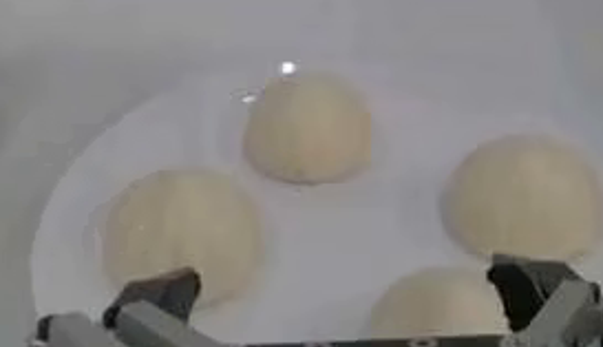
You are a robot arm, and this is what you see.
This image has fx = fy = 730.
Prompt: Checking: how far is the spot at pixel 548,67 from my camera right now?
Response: Somewhere near 57.2 centimetres.

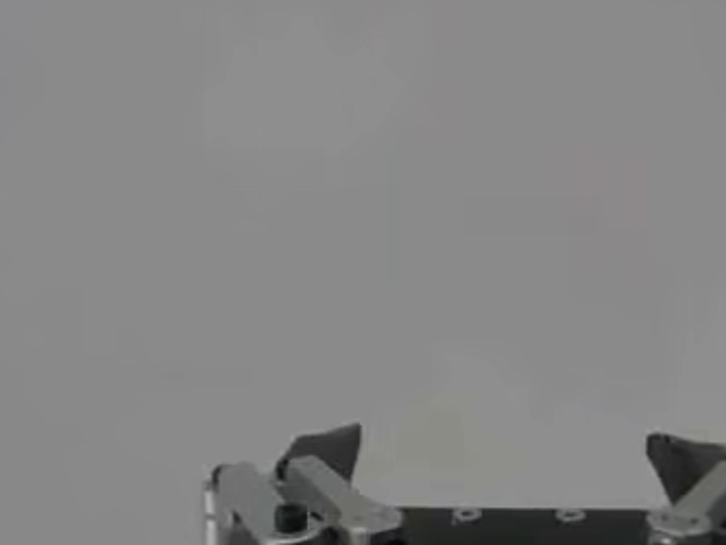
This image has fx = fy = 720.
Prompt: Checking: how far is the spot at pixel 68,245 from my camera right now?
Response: Somewhere near 54.0 centimetres.

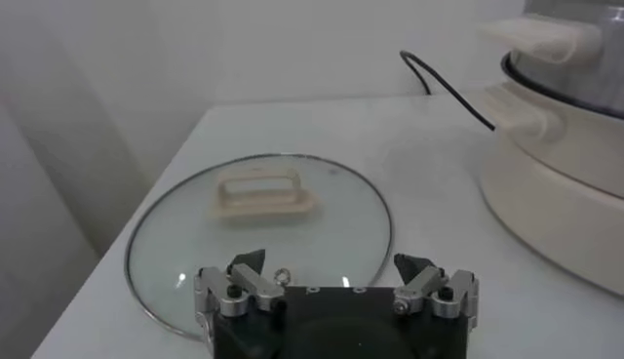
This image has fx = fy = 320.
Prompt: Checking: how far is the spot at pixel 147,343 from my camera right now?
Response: Somewhere near 24.2 centimetres.

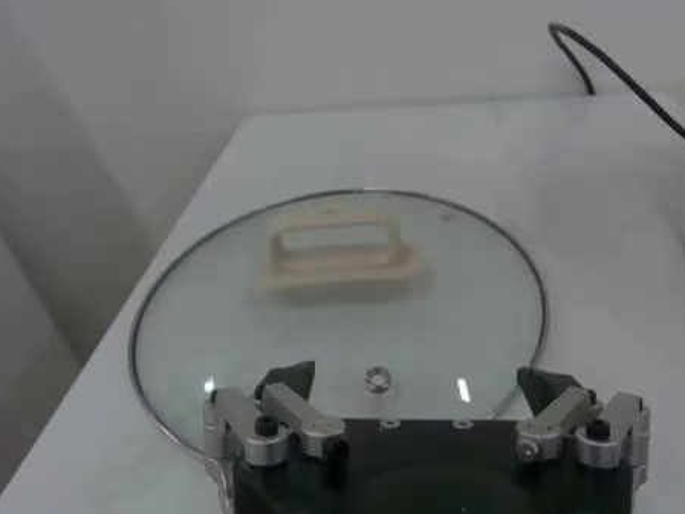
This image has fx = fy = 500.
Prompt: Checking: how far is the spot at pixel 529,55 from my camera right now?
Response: Somewhere near 59.0 centimetres.

